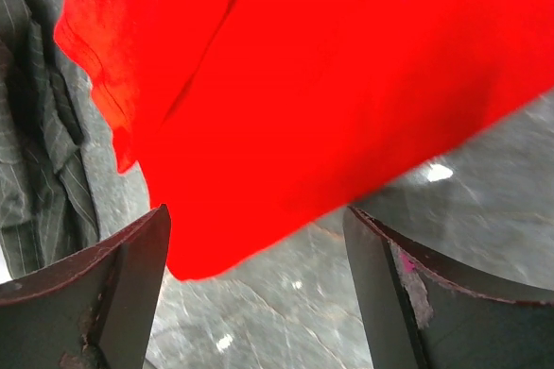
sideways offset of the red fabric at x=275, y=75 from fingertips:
0.8 cm to the right
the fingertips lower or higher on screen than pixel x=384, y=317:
higher
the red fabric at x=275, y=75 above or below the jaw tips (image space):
above
